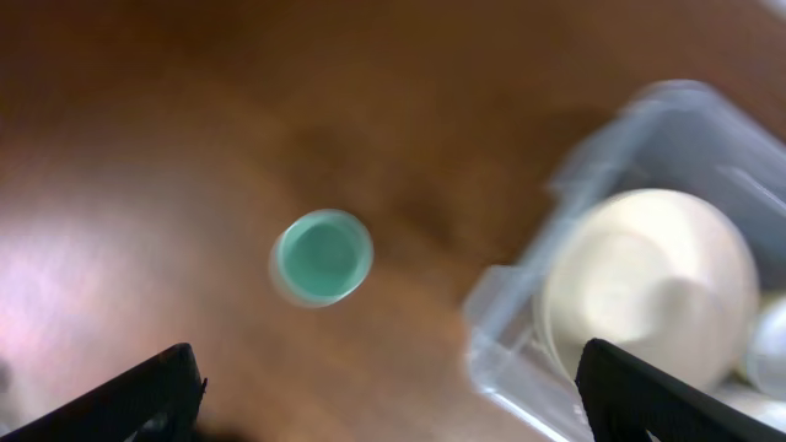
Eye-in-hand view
### The white bowl at (651,287) is the goal: which vertical direction on screen gets the container at (683,145) there?
Down

### Which side of the white bowl at (651,287) are the jaws on in the picture, left or right?
Left

### The container at (683,145) right or left of gripper?
Right

